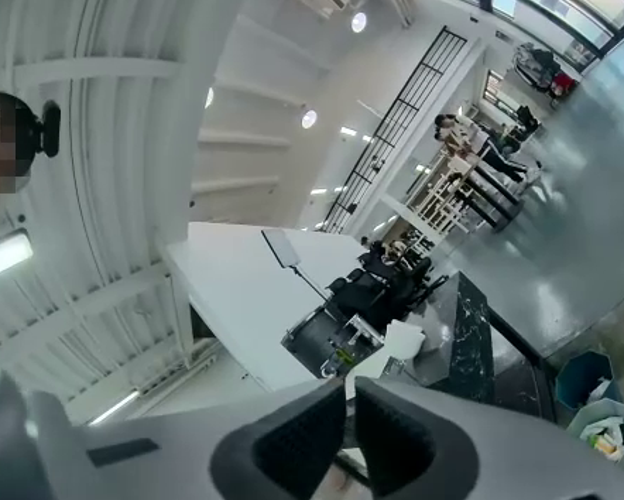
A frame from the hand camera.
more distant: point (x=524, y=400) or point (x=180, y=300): point (x=180, y=300)
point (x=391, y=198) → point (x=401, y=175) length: 3 ft
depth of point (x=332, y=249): 15 ft
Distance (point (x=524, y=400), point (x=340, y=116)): 25 ft
